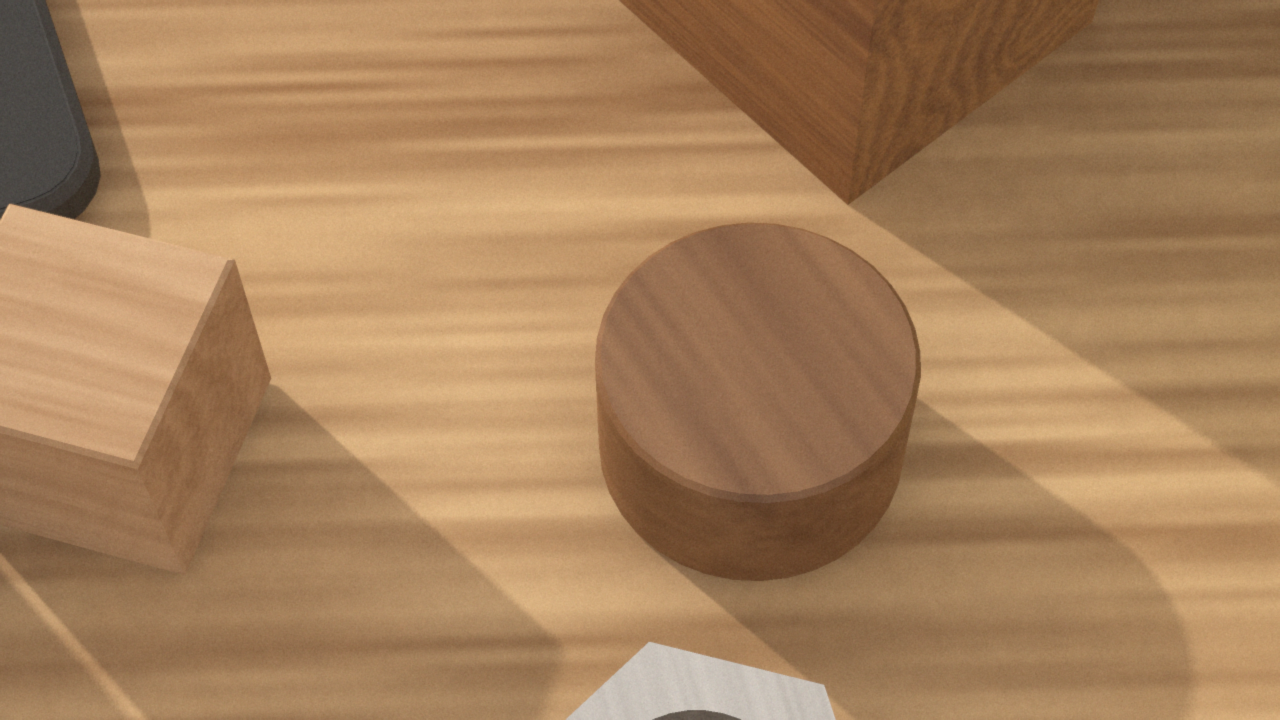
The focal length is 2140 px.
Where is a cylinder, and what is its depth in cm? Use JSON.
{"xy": [755, 399], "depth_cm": 27.8}
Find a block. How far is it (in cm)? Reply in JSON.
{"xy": [119, 386], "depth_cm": 27.1}
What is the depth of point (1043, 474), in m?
0.300
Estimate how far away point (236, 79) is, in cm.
33.7
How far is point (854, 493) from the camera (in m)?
0.277
